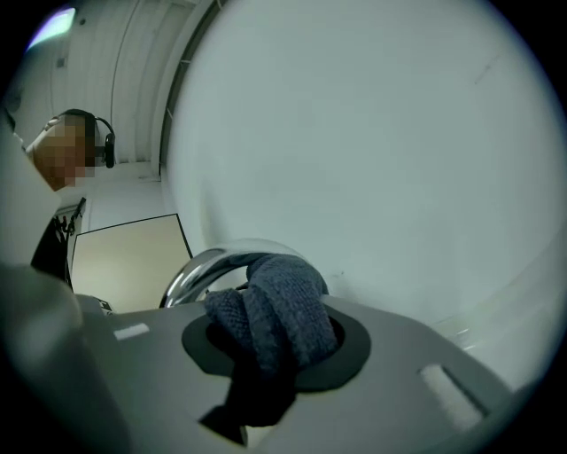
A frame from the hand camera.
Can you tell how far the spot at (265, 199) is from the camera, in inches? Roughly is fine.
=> 10 inches
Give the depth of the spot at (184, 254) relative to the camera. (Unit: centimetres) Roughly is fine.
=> 81 centimetres
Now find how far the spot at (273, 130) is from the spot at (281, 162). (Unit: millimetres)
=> 64 millimetres
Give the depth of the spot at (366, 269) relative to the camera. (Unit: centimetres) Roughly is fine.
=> 15 centimetres
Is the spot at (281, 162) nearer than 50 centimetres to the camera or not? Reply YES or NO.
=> YES
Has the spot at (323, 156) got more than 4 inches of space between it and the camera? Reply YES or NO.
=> YES
